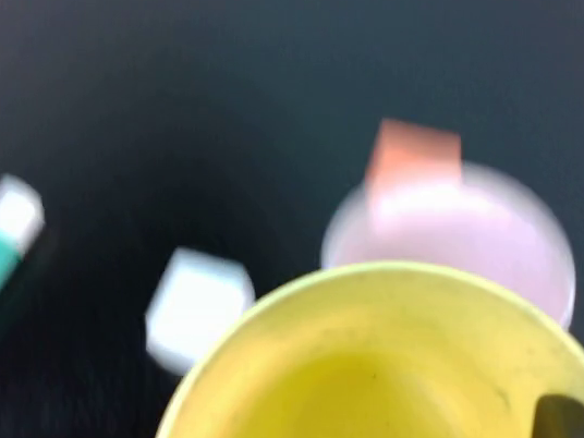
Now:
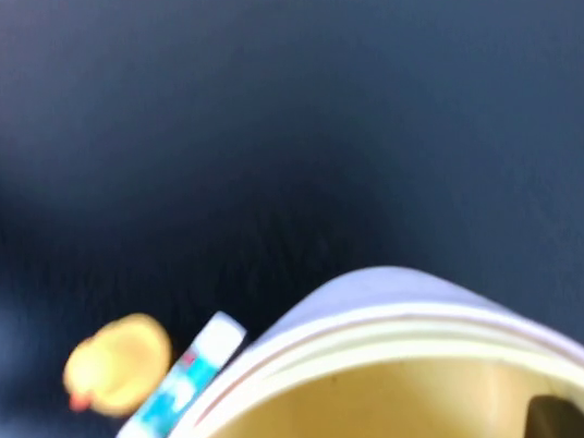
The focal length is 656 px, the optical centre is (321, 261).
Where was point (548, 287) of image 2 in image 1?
[351, 141]
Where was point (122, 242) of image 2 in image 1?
out of view
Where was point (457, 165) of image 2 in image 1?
[242, 46]
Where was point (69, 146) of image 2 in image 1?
out of view
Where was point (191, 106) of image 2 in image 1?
out of view
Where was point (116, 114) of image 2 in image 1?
out of view
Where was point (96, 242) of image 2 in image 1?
out of view
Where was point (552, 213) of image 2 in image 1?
[344, 75]
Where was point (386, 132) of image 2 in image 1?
[162, 25]
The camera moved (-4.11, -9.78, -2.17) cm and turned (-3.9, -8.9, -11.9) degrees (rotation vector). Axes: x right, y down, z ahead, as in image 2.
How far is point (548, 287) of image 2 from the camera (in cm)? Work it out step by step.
In image 1: (351, 141)
Lens distortion: small
Corrected for the turn = (351, 141) rotated by (3.9, 8.9, 11.9) degrees = (485, 111)
Disparity in y = 111 - 287 = -176 px
Pixels from centre = 111 - 261 = -150 px
Depth = (focal length · move down - pixels from centre · move ahead) / disparity = (656 · (-9.78) - (-150) · (-2.17)) / (-176) = (-6415.68 - 325.5) / (-176) = -6741.18 / (-176) = 38.3 cm
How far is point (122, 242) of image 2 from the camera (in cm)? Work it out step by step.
In image 1: out of view, so can't triangulate
Depth by eye ≈ 39.3 cm
